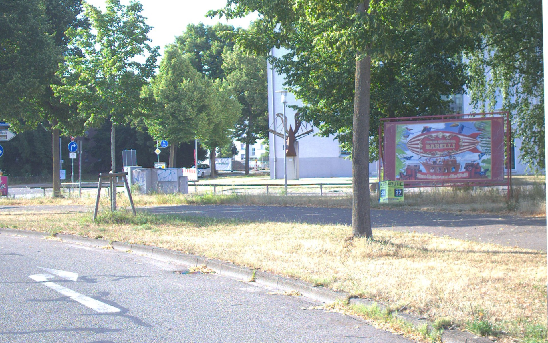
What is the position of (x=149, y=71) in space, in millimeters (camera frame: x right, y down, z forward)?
(-2915, -2270, 23303)

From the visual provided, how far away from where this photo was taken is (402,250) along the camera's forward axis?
14979mm

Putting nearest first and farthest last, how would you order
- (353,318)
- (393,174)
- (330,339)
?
(330,339), (353,318), (393,174)

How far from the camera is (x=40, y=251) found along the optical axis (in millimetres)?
18125

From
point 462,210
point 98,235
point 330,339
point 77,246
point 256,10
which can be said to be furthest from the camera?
point 462,210

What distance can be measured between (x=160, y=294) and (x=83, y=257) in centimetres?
544

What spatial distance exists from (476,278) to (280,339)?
4.03 metres

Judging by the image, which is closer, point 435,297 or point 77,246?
point 435,297

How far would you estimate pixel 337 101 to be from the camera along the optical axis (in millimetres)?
27533

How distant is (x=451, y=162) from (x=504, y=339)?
19.0 meters

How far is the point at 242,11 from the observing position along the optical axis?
16.9 meters

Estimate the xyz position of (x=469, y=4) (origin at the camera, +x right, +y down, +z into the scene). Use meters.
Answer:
(2.70, -2.23, 13.38)

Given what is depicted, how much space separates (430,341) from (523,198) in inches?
734

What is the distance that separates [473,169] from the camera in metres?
26.2

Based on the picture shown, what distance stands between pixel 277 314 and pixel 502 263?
4999mm

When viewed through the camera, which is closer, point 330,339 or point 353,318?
point 330,339

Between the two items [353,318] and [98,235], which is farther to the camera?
[98,235]

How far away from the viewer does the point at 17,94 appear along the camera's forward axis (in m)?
28.7

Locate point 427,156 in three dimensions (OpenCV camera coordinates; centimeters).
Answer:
(427, -33, 2684)

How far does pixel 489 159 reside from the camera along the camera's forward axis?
1026 inches

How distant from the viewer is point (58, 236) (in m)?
20.9

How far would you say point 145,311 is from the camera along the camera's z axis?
1026cm

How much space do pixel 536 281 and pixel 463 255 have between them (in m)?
3.37
